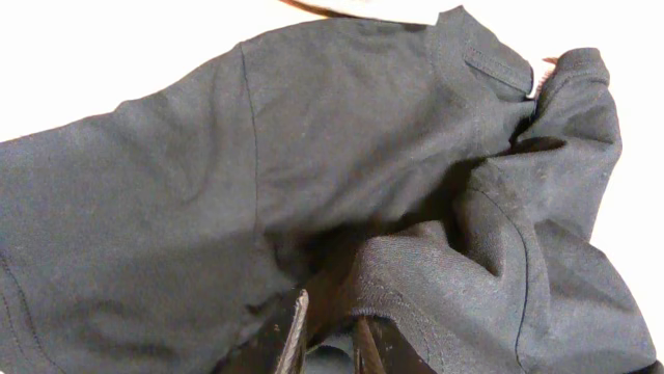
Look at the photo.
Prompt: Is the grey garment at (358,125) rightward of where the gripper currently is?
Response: yes

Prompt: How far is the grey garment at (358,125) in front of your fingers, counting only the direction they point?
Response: about 14.6 cm

